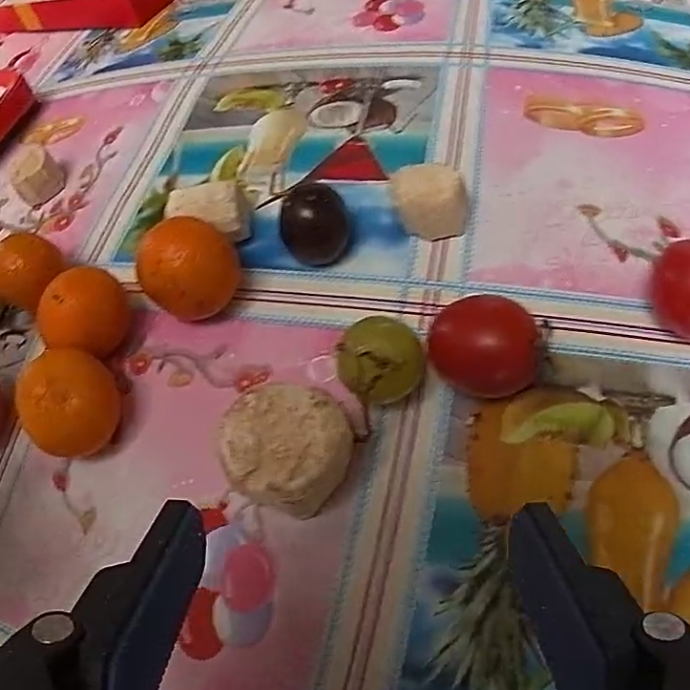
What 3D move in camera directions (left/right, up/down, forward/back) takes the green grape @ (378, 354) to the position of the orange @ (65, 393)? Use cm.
Left: 9.7 cm, down: 1.2 cm, forward: 0.7 cm
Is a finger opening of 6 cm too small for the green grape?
Nope
